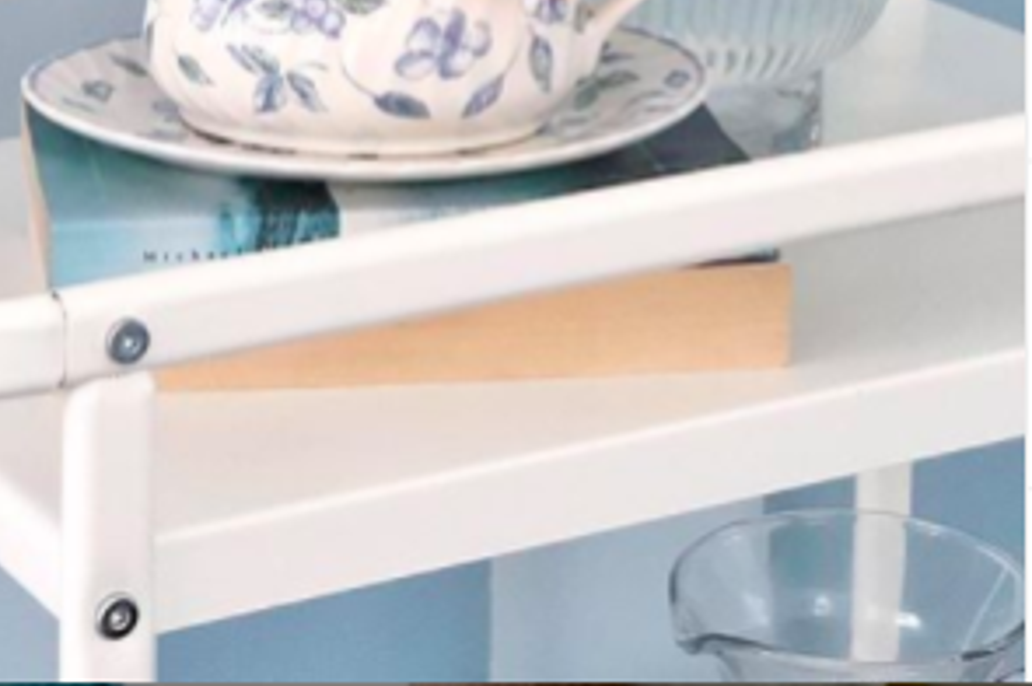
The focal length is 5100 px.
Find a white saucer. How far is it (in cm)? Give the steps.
Pixel: (578, 131)
Edge pixels: (47, 117), (704, 96)
Size in pixels = sqrt((704 - 47)^2 + (117 - 96)^2) = 657 px
Real size: about 15.5 cm
Distance from the camera = focal length * real size / size in pixels = 5100 * 15.5 / 657 = 120.3 cm
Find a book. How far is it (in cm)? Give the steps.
Pixel: (432, 351)
Edge pixels: (33, 218), (788, 316)
Size in pixels = sqrt((788 - 33)^2 + (316 - 218)^2) = 761 px
Real size: about 17.7 cm
Distance from the camera = focal length * real size / size in pixels = 5100 * 17.7 / 761 = 118.6 cm
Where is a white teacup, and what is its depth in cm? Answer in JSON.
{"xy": [379, 29], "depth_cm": 114.8}
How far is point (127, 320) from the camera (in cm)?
107.0
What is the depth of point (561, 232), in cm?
110.9
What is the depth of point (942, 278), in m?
1.263
